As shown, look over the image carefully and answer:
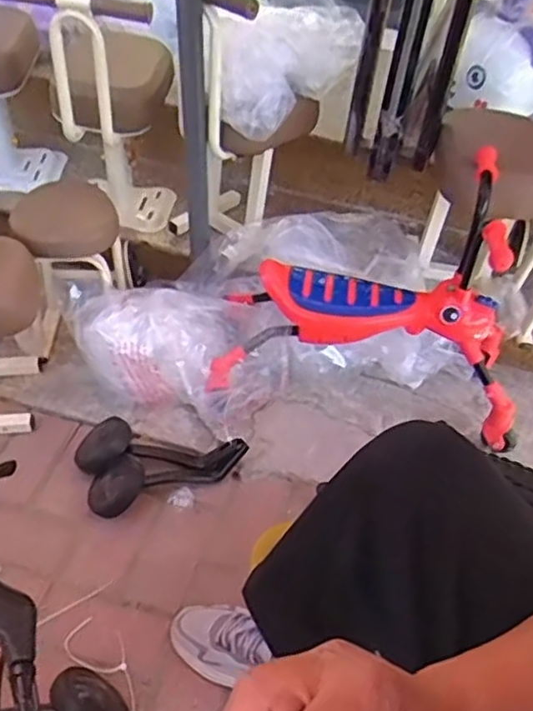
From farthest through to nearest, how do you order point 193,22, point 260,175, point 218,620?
1. point 260,175
2. point 193,22
3. point 218,620

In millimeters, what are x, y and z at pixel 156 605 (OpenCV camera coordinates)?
(-166, 378, 968)

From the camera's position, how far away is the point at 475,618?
52.9 cm

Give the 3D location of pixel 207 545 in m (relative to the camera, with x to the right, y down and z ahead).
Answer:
(-0.096, 0.310, 1.055)

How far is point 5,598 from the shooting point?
339mm

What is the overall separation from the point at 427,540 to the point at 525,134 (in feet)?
3.623

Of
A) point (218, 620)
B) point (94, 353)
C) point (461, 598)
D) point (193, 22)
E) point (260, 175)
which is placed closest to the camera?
point (461, 598)

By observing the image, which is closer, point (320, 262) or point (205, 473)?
point (205, 473)

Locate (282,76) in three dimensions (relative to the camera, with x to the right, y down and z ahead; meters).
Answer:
(0.026, -0.461, 1.169)

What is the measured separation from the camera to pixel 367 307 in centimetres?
118.2

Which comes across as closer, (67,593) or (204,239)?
(67,593)

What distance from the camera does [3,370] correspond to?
4.089 feet

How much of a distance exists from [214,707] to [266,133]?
2.996ft

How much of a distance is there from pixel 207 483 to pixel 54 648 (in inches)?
13.83

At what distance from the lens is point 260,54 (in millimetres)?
1138

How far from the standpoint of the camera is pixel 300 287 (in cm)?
116.8

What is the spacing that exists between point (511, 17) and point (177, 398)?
3.348 feet

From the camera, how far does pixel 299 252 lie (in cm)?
128.0

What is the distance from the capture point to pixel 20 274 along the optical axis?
107.2 centimetres

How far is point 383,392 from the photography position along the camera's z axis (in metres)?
1.313

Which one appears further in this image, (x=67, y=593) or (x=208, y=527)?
(x=208, y=527)

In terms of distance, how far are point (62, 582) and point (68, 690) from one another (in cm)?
21.4

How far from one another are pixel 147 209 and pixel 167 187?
0.353ft
